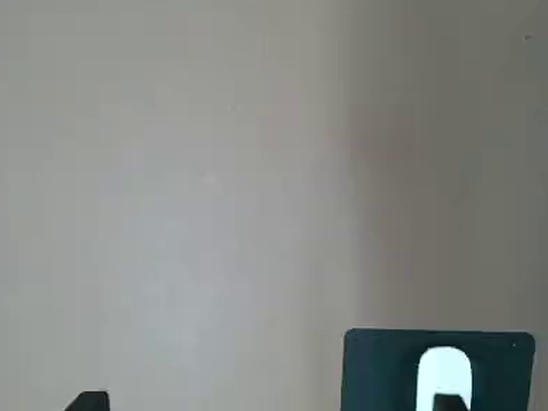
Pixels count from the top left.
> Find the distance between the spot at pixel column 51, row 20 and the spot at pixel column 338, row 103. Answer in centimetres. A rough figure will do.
Estimated: 29 centimeters.
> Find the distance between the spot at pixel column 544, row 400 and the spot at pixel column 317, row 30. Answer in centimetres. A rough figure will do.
Estimated: 47 centimeters.
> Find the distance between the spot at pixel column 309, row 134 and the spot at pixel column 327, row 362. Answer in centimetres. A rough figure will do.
Estimated: 24 centimeters.
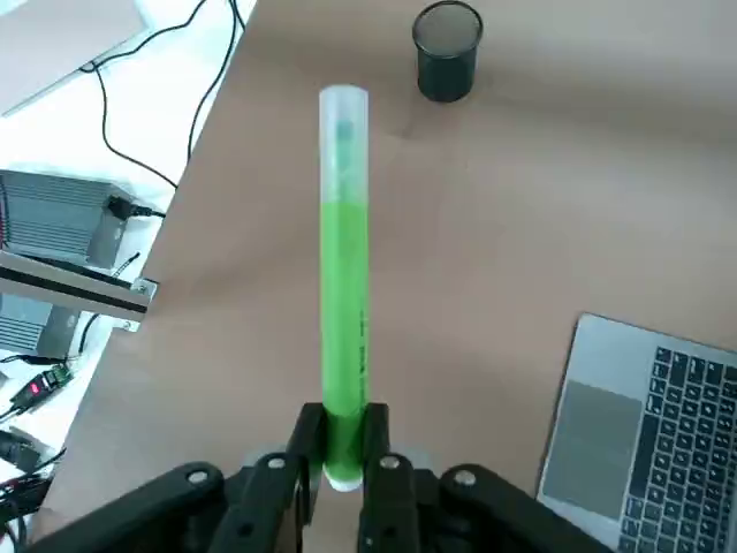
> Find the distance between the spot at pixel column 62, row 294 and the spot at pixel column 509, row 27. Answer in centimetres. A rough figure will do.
Estimated: 69 centimeters.
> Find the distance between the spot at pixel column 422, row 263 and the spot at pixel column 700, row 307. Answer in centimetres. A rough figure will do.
Estimated: 34 centimeters.
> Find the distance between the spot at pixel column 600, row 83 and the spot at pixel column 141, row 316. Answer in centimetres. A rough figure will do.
Estimated: 72 centimeters.
